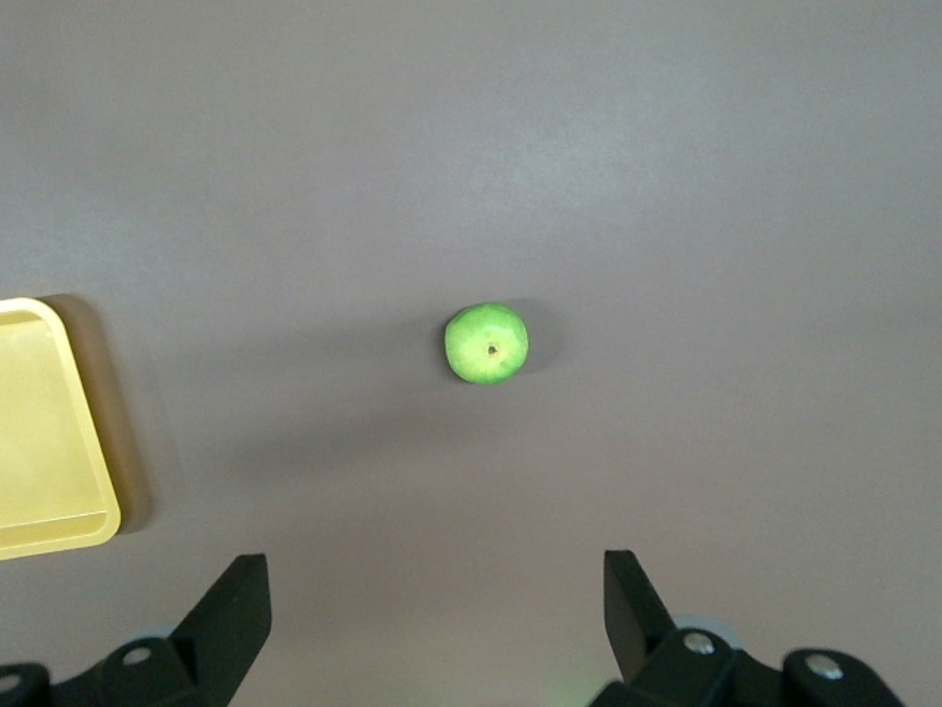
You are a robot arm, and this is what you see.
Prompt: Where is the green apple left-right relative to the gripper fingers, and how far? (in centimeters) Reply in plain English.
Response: Laterally, the green apple lies away from the gripper tips by 2.5 cm to the right.

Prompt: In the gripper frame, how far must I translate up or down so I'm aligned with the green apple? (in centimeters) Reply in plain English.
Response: The up/down offset of the green apple from the tool axis, in the end effector's frame, is 3.5 cm up.

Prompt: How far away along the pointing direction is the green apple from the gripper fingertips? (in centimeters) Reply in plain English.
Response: The fingertips would come level with the green apple after a forward move of 35.4 cm.

